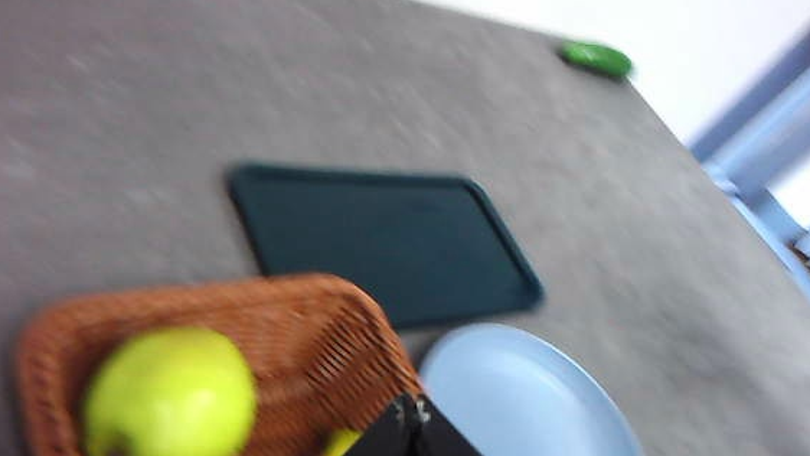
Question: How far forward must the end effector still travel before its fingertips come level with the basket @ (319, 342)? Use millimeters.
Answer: About 259 mm

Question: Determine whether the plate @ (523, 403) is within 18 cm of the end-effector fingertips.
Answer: No

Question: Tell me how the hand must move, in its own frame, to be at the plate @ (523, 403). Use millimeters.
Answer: Right 88 mm / down 196 mm / forward 336 mm

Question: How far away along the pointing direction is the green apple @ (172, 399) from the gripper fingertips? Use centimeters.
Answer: About 13.5 cm

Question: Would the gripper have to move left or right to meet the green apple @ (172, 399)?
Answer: Left

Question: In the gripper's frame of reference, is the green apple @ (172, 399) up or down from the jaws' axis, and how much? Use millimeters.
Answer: Down 74 mm

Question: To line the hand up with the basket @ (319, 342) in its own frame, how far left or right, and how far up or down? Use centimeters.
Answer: Left 5.9 cm / down 10.7 cm

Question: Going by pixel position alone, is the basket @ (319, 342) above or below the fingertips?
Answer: Above

